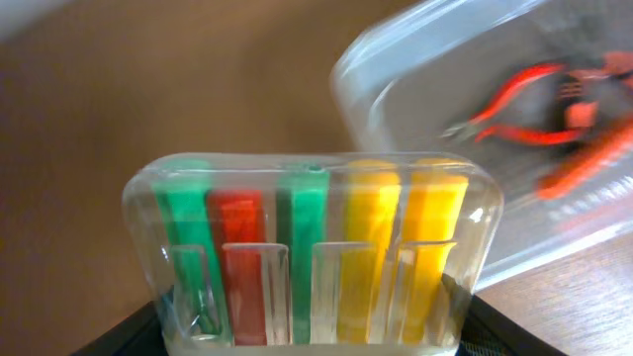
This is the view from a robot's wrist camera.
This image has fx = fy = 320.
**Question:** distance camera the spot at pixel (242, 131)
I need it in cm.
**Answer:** 31.8 centimeters

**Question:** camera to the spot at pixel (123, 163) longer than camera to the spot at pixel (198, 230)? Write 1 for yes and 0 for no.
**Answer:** 1

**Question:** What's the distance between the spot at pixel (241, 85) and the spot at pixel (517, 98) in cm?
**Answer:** 26.1 centimeters

